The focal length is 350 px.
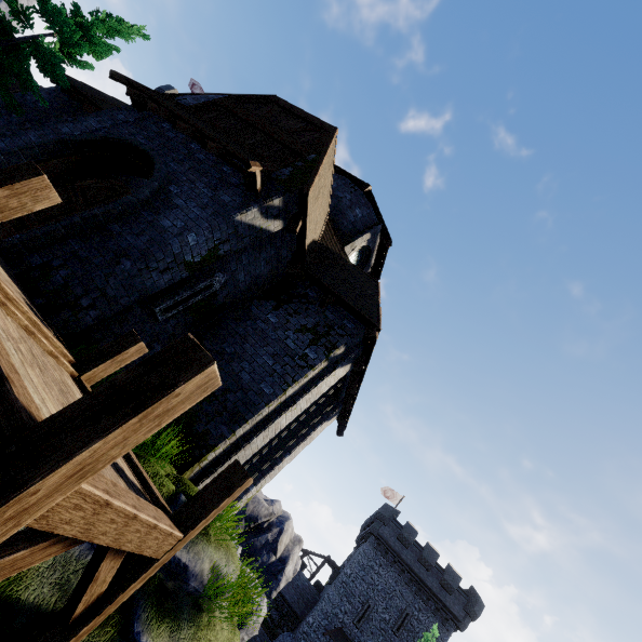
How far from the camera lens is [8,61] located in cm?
1367

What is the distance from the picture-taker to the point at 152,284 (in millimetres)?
7213

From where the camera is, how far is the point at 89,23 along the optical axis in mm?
14453

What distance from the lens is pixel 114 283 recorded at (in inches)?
258

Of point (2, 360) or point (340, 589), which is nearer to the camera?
point (2, 360)

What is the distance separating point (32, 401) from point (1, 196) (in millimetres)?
2361

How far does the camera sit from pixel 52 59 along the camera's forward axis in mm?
14203

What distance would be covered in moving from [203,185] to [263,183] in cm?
144

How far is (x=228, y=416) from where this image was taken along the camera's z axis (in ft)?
26.2

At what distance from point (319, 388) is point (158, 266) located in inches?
201

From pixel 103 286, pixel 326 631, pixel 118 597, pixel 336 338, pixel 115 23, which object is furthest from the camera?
pixel 326 631

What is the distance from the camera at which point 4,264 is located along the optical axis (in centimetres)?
597

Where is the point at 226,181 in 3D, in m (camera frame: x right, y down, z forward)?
(-2.33, -3.44, 8.52)

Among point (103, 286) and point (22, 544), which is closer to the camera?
point (22, 544)

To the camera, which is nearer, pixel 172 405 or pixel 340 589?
pixel 172 405

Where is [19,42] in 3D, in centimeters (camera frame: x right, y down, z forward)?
(-1235, -1142, 1437)

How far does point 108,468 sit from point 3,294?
96.6 inches

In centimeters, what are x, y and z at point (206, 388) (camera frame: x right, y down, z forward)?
(-83, 49, 252)

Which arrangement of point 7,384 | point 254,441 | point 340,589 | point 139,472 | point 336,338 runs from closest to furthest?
point 7,384
point 139,472
point 254,441
point 336,338
point 340,589

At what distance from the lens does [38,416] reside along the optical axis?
2.29m

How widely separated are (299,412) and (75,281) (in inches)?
239

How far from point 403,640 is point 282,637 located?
10.5 metres

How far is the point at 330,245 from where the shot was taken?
12760 mm
